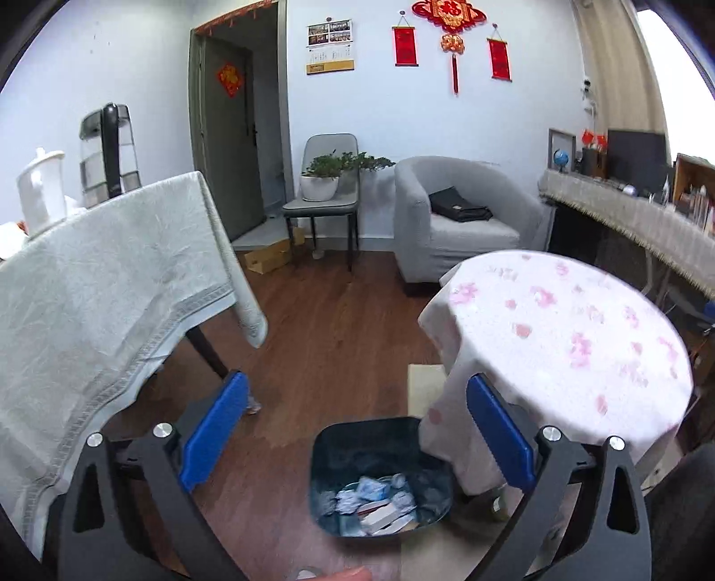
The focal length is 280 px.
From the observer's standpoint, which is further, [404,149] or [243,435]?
[404,149]

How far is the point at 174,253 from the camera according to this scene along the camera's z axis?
0.41m

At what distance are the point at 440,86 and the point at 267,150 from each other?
79.20 inches

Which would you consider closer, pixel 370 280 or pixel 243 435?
pixel 243 435

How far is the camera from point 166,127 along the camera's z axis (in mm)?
1362

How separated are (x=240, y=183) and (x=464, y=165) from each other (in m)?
2.04

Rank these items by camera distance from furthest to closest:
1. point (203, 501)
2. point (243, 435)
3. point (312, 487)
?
point (243, 435)
point (203, 501)
point (312, 487)

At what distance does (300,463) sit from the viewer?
0.65 meters

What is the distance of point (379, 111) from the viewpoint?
1.45m

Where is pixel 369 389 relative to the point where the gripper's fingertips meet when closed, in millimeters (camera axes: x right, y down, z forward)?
(48, 278, 754)

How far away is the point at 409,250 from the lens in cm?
123.3

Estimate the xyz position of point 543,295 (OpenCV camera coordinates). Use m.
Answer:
(0.309, -0.001, 0.374)

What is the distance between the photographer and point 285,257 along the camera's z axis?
1.79 m

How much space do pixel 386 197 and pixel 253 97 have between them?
77.66 inches

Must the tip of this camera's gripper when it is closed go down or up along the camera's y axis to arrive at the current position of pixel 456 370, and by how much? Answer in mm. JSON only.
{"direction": "down", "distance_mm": 54}

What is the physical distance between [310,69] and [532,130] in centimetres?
152.5

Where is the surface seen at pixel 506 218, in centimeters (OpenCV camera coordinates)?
(79.9, -41.0, 125.6)

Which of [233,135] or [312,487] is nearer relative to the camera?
[312,487]

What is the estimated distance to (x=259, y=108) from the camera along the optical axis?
2.29 metres

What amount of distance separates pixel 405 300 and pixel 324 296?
41.4cm

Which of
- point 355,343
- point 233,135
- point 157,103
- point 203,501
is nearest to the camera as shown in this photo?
point 203,501

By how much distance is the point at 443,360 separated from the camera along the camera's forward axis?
410mm

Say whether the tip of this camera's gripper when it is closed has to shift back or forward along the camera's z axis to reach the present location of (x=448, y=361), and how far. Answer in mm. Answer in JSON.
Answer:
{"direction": "forward", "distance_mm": 261}

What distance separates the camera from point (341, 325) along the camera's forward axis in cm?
120.5

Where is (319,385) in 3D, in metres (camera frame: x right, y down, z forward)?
(-0.122, 0.306, 0.909)

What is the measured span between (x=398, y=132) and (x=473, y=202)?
64.6 cm

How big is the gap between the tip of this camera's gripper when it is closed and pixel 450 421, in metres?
0.27
